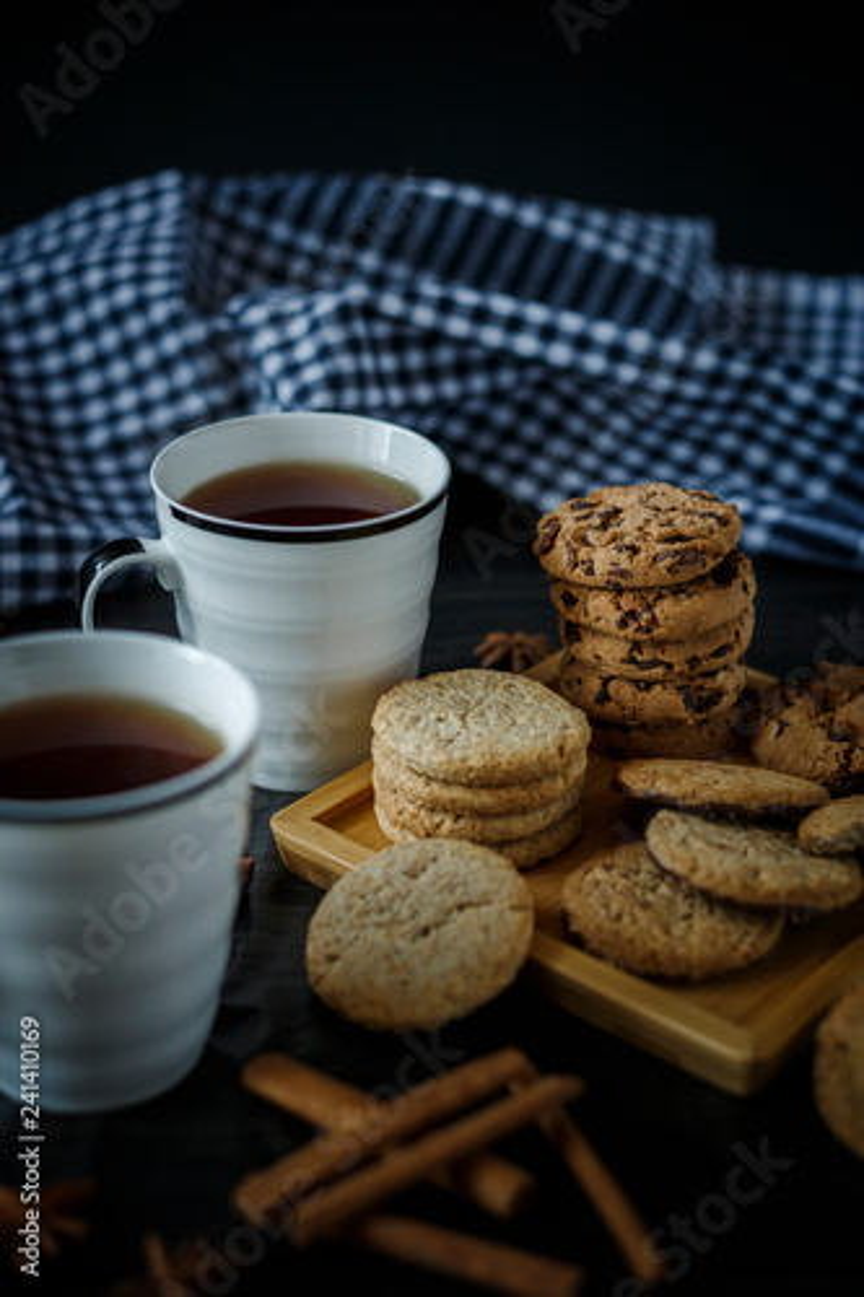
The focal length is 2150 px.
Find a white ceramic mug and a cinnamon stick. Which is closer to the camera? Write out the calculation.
White ceramic mug: pixel (297, 582), depth ~ 59.8 cm
Cinnamon stick: pixel (377, 1132), depth ~ 49.2 cm
Comparison: 49.2 < 59.8
Closer to the camera: cinnamon stick
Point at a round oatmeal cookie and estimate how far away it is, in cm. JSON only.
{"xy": [419, 935], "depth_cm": 53.0}
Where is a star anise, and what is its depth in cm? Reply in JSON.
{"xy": [515, 649], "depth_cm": 70.0}
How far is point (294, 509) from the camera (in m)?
0.643
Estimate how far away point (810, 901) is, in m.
0.532
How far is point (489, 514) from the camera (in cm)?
81.9
